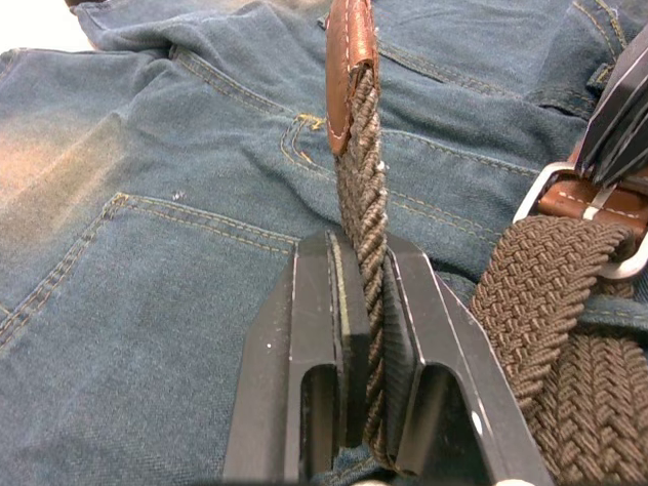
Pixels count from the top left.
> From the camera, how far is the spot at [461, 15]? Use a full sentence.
The spot at [461, 15] appears at a camera distance of 28.1 cm.
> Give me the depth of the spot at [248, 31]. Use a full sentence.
The distance from the camera to the spot at [248, 31] is 29.3 cm.
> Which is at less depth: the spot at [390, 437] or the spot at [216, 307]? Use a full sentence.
Of the spot at [390, 437] and the spot at [216, 307], the camera is closer to the spot at [390, 437].
